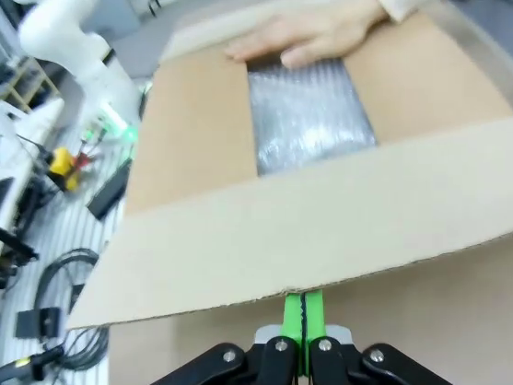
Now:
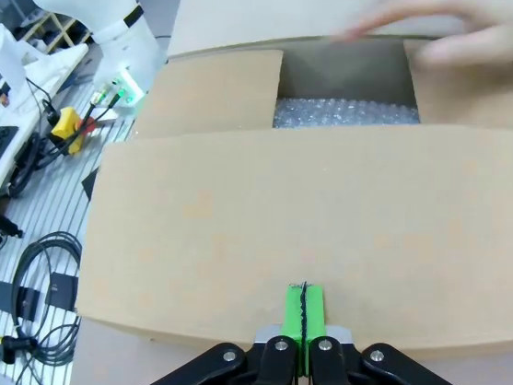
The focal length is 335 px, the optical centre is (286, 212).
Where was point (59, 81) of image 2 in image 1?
[44, 133]
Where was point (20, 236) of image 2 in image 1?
[37, 259]
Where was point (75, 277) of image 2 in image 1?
hidden
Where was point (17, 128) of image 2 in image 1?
[13, 178]
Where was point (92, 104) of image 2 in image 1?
[83, 140]
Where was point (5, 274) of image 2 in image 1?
[23, 304]
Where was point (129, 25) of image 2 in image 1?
[107, 65]
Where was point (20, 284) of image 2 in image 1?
[41, 305]
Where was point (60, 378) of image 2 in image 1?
[92, 379]
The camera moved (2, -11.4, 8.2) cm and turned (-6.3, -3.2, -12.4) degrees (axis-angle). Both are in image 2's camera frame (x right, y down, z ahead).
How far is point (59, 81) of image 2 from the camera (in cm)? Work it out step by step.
Same point in image 1: (44, 133)
Lens distortion: too large to triangulate
Depth by eye ≈ 71.3 cm
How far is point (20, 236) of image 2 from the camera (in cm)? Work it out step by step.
Same point in image 1: (37, 259)
Lens distortion: too large to triangulate
Depth by eye ≈ 46.4 cm
